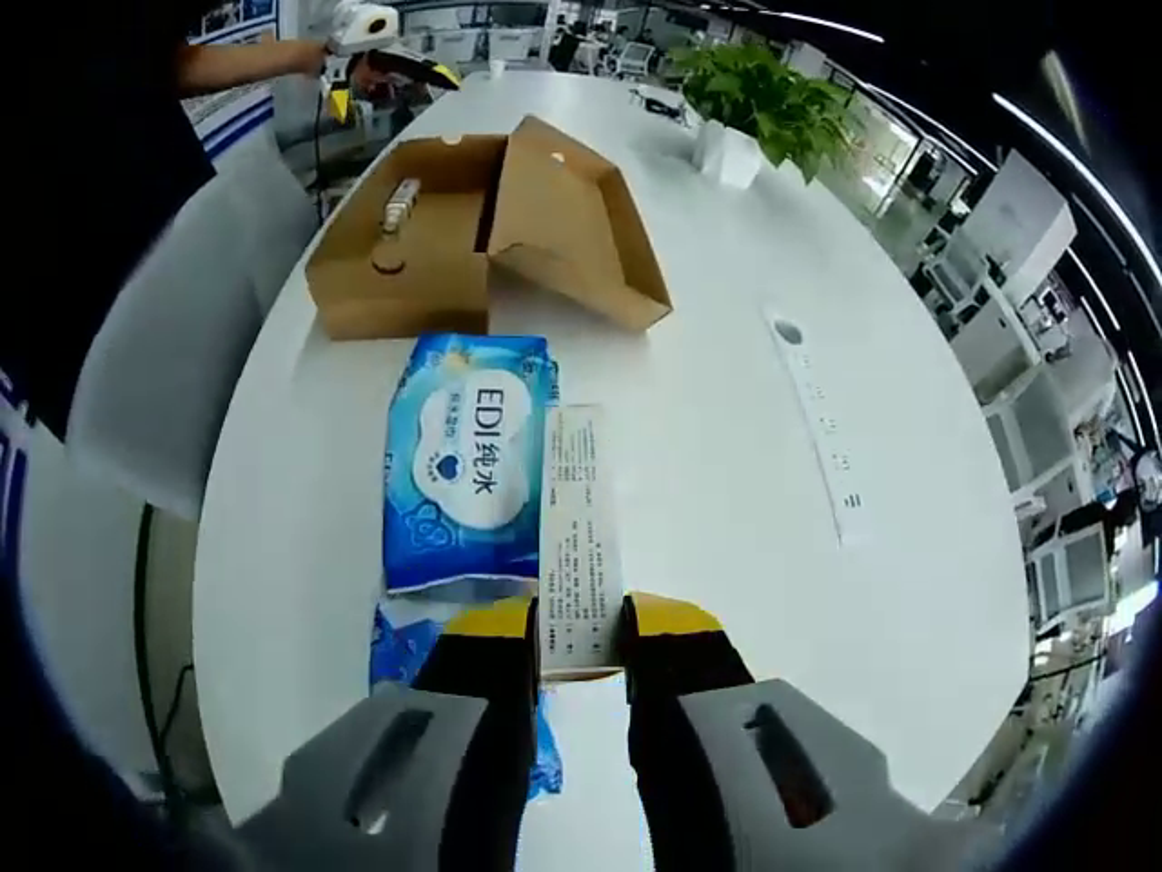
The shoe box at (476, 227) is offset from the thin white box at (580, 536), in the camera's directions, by 12.6 cm left, 27.8 cm up and 27.5 cm forward.
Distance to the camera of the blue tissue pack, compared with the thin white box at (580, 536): farther.
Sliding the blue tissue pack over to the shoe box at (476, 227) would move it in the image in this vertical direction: up.
